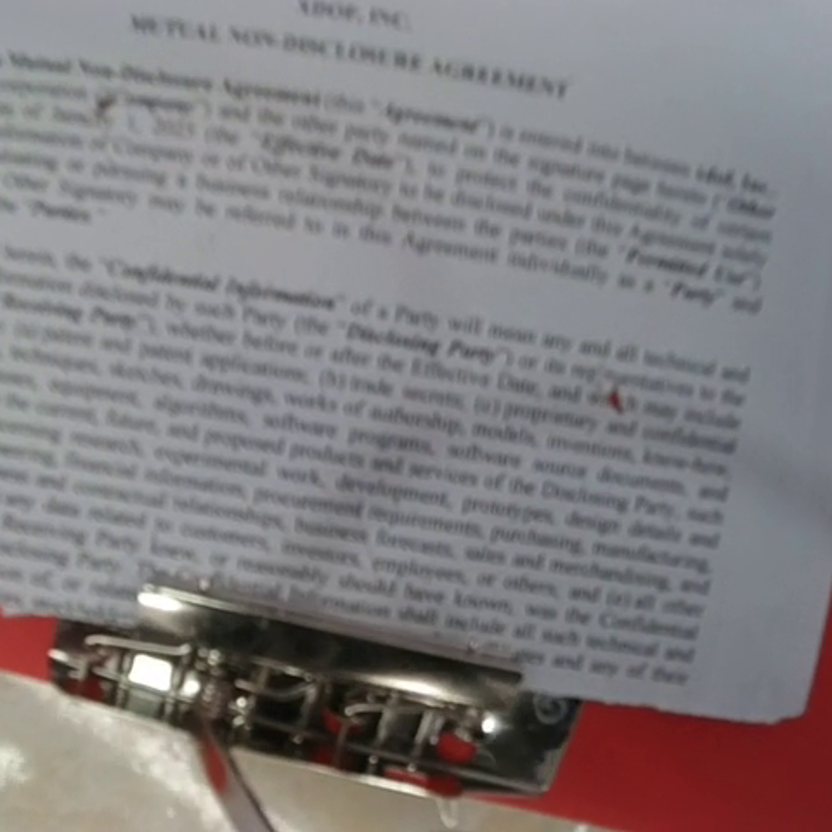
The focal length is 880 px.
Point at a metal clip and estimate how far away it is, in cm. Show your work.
Pixel: (274, 683)
Opposite edges: (51, 671), (548, 786)
Size in the image = sqrt((548 - 51)^2 + (786 - 671)^2) = 510 px
Real size: about 9.5 cm
Distance from the camera = focal length * real size / size in the image = 880 * 9.5 / 510 = 16.4 cm
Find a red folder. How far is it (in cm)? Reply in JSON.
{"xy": [640, 770], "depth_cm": 15.5}
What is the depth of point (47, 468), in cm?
15.4
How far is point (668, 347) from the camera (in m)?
0.15
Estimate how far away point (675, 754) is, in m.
0.15
